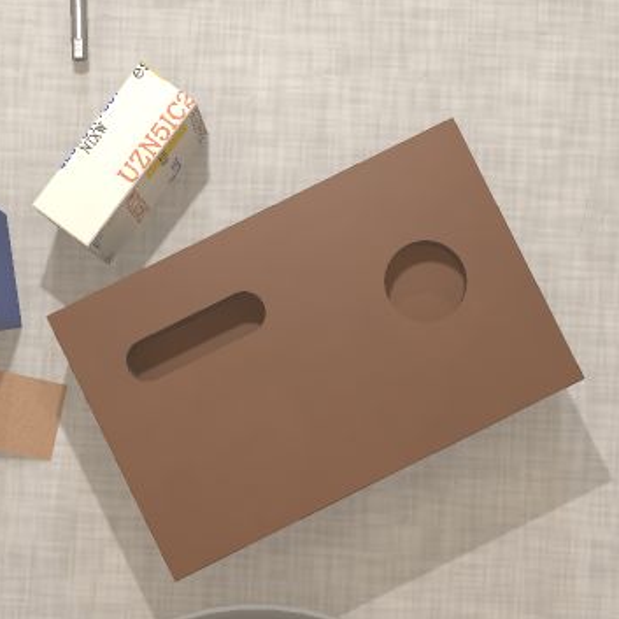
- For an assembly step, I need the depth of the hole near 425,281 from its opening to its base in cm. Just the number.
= 1.5
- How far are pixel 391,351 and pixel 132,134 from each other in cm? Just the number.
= 16.6
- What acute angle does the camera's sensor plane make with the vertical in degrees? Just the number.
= 84
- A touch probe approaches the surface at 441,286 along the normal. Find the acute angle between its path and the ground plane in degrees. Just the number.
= 90
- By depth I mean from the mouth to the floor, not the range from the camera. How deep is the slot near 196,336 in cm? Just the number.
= 2.1
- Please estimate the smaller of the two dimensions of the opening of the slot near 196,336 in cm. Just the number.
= 2.1
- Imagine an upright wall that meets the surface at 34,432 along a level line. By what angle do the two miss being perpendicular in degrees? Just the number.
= 13
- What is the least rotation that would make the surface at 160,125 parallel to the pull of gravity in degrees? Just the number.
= 90
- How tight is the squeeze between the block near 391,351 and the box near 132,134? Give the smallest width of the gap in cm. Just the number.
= 2.3
